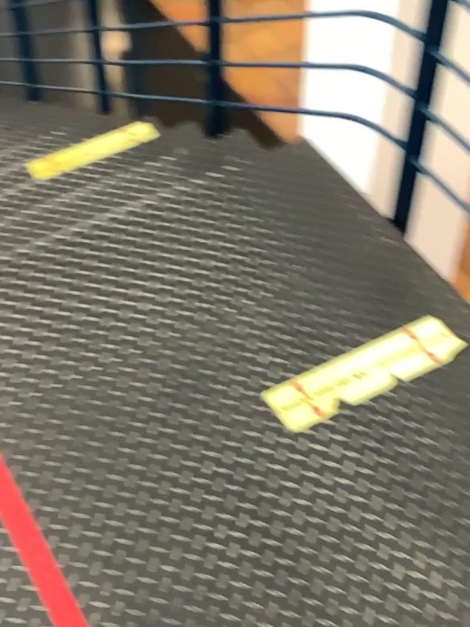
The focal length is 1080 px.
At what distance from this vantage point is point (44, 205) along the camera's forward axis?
275 cm

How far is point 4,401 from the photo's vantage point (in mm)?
2071

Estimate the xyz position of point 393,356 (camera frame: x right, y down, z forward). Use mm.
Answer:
(311, 86, 2145)

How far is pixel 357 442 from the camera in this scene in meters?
2.01

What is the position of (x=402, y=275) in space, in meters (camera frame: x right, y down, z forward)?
(0.35, -0.08, 2.26)

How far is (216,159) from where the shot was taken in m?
2.86

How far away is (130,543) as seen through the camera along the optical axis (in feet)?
6.11

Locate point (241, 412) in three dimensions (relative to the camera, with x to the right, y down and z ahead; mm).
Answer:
(12, 189, 2062)

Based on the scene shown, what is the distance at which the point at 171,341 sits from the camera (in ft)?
7.15

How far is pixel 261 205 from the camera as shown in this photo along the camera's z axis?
2441 millimetres

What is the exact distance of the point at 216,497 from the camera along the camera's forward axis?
76.0 inches

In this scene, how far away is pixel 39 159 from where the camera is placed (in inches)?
133
